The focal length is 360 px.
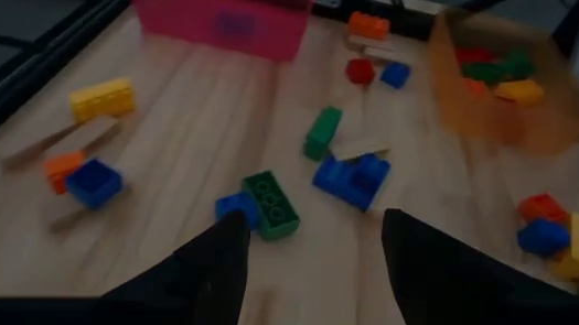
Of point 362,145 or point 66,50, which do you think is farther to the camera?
point 66,50

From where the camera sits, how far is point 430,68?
587 mm

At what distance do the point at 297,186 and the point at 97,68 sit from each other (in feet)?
0.99

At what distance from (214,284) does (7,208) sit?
33.9 cm

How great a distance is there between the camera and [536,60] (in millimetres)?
594

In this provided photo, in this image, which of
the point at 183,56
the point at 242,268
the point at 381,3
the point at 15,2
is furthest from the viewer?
the point at 15,2

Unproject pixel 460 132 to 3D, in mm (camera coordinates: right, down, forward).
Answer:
(233, -40, 485)

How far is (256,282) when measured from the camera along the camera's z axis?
12.00 inches

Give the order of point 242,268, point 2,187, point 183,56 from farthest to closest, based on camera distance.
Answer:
point 183,56
point 2,187
point 242,268

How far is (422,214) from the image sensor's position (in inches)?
15.08

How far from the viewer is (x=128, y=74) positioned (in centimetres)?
45.8

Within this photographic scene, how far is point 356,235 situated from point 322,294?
0.07 metres

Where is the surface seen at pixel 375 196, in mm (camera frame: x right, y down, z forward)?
(88, 35, 366)

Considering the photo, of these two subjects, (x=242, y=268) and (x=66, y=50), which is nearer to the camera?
(x=242, y=268)

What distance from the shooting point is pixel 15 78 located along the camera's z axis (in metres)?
0.40

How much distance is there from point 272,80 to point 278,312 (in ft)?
1.03

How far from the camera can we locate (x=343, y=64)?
0.55 m

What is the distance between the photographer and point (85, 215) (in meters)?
0.32

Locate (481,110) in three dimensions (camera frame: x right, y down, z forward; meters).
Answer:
(0.244, -0.066, 0.453)

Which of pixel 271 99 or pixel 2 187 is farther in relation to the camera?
pixel 271 99

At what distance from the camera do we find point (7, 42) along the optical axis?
1770 millimetres

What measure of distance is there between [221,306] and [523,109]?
1.583 feet

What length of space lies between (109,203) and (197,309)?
31.3cm
